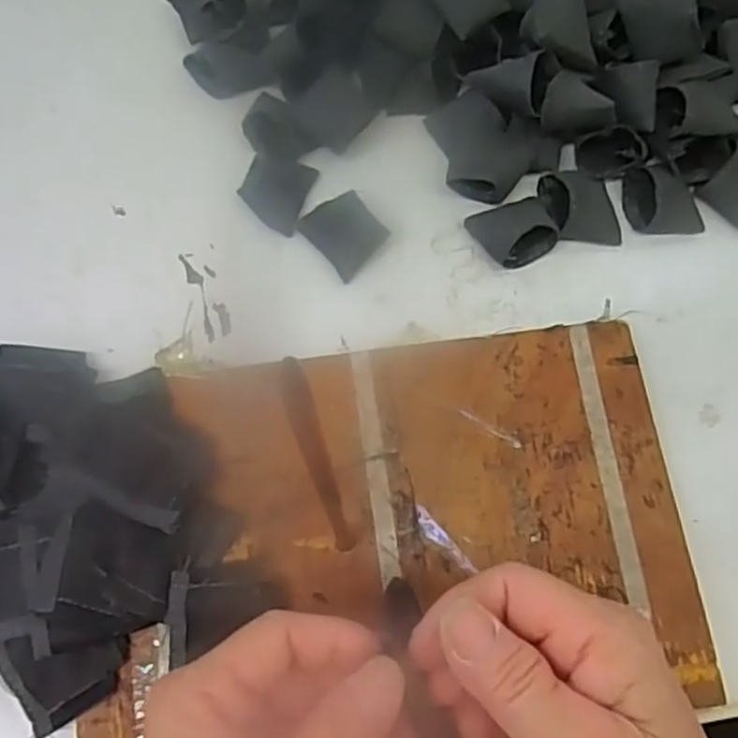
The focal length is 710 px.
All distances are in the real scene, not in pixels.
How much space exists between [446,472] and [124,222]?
0.22 metres

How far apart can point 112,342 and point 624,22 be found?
0.31 meters

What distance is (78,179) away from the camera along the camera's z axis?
0.39m

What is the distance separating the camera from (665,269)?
377 millimetres

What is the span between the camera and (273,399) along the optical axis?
0.34 metres

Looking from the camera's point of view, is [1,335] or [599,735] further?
[1,335]

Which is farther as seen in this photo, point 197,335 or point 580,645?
point 197,335

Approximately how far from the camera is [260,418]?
1.115ft

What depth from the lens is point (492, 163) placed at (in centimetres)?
36.6

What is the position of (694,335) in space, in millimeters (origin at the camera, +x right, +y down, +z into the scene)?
(167, -17, 366)

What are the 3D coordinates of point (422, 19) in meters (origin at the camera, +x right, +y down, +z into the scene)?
(0.028, -0.182, 0.372)

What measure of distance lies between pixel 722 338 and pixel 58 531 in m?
0.33

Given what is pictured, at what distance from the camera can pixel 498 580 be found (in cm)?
22.3

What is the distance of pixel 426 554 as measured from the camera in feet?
1.05

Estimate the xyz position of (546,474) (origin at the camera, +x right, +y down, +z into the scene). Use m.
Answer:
(0.083, 0.049, 0.332)

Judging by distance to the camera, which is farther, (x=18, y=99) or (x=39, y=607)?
(x=18, y=99)

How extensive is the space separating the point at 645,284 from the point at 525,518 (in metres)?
0.14

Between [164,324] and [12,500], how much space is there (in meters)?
0.11

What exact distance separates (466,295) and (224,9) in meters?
0.21

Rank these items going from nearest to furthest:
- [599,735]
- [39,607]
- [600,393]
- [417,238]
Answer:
[599,735]
[39,607]
[600,393]
[417,238]

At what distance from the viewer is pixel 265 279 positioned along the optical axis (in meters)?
0.37

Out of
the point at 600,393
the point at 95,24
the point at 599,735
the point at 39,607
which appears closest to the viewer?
the point at 599,735

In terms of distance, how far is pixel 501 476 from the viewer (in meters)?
0.33
